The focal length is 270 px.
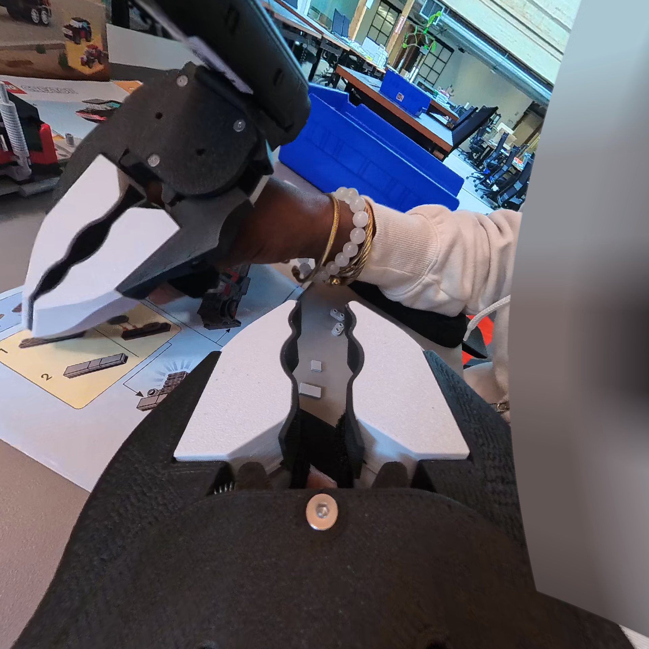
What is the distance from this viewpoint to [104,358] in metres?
0.151

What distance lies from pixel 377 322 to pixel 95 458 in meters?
0.140

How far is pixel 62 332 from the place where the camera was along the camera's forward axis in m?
0.131

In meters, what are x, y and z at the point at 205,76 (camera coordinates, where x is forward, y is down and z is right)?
(0.124, -0.113, -0.054)

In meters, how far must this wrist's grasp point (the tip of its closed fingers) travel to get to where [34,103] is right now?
0.351

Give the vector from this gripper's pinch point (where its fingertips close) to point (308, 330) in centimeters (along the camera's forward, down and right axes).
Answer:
(9.0, 1.5, -1.3)

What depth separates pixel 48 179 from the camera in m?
0.198

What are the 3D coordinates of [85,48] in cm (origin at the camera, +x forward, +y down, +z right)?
(30.6, -31.0, -26.9)

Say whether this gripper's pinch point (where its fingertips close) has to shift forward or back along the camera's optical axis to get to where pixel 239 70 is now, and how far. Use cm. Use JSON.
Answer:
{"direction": "back", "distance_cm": 3.9}

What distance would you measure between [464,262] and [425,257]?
0.045m

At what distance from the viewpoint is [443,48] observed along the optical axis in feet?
16.279

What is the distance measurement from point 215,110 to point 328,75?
6.288 m

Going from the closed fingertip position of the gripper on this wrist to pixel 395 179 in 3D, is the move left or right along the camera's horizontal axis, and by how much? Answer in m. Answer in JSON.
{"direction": "right", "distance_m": 0.099}

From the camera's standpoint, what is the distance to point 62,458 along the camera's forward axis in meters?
0.119

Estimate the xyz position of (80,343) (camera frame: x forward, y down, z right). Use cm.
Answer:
(15.0, 1.1, -13.4)

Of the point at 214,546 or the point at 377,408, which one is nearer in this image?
the point at 214,546

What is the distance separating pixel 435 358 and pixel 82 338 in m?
0.183

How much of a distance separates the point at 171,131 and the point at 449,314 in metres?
0.292

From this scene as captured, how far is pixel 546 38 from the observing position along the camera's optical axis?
4332 mm

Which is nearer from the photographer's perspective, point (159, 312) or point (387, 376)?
point (387, 376)

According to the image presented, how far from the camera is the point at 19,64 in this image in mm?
267

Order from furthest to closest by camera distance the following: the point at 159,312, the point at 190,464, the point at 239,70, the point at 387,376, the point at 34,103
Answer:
the point at 34,103
the point at 159,312
the point at 239,70
the point at 387,376
the point at 190,464

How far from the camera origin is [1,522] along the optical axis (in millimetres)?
101

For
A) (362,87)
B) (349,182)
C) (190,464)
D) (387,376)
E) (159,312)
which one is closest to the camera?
(190,464)

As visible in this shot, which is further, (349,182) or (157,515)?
(349,182)

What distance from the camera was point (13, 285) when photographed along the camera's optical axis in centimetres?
15.3

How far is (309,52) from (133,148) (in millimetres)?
5056
